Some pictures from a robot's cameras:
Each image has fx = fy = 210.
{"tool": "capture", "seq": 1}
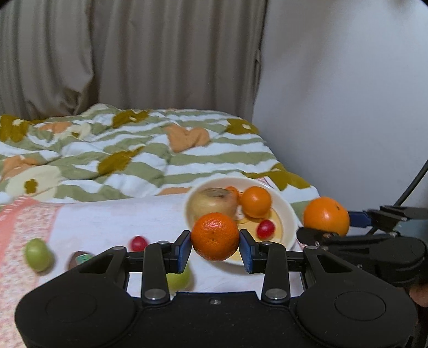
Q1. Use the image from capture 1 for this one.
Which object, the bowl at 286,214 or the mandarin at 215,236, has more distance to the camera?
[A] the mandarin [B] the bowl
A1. B

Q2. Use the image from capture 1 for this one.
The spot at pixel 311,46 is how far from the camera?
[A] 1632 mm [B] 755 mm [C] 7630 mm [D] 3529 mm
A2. B

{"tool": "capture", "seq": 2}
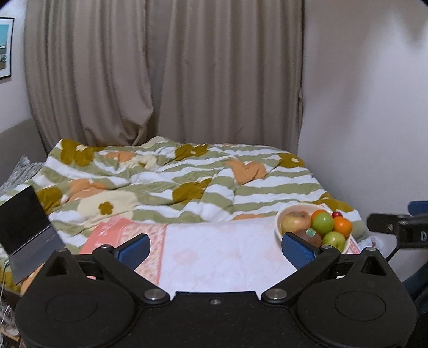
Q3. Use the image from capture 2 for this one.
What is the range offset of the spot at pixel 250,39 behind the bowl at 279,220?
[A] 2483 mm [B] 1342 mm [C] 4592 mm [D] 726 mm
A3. D

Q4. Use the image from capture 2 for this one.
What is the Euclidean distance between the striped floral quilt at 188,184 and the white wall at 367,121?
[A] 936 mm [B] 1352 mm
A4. A

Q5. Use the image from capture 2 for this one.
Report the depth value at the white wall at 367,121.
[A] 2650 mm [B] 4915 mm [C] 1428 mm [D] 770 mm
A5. D

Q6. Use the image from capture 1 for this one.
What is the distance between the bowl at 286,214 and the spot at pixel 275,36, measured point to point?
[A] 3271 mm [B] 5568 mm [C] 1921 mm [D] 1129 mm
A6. D

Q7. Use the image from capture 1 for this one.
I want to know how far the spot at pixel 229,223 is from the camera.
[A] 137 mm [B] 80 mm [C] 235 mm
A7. A

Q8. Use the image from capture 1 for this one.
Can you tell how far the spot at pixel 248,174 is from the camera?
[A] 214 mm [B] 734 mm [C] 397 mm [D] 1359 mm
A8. B

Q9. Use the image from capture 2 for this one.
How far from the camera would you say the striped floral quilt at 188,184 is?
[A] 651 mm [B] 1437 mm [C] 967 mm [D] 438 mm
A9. C

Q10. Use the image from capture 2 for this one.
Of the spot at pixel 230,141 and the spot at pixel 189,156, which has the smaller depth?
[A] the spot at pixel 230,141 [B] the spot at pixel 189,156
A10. B

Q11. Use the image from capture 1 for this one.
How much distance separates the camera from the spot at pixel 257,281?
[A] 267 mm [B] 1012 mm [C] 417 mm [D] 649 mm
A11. A

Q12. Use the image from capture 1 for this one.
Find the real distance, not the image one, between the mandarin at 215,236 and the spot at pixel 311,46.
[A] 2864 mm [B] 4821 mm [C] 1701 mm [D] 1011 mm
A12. D

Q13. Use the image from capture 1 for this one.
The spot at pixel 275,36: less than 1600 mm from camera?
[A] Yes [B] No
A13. A

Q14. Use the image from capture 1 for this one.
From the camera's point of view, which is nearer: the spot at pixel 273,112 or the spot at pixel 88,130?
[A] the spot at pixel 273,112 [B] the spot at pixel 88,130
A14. B

